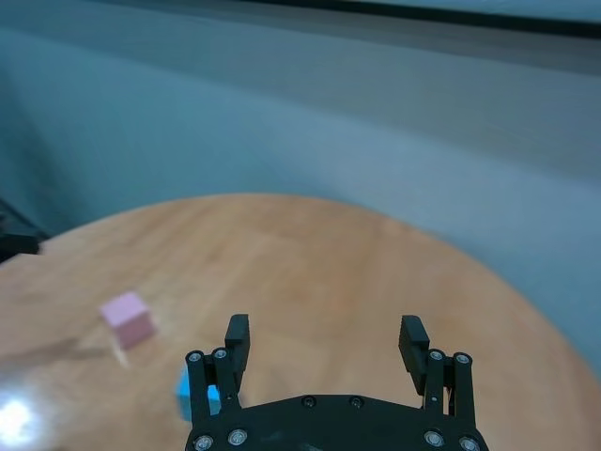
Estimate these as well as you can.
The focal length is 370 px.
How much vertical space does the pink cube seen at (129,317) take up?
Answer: 3.1 cm
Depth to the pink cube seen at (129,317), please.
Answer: 30.6 cm
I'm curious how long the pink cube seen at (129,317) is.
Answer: 4.2 cm
